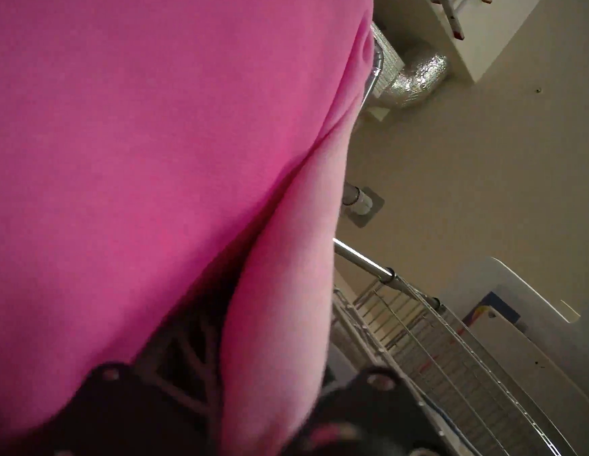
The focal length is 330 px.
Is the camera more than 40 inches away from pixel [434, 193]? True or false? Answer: true
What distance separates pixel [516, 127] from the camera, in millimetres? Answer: It's 2145 millimetres away.
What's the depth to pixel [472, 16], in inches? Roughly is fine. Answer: 83 inches.
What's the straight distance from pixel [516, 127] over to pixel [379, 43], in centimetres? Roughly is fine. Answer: Somewhere around 107 centimetres.
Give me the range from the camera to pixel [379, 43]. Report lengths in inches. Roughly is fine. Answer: Maybe 83 inches.
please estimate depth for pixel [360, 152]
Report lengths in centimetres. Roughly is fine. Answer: About 299 centimetres.
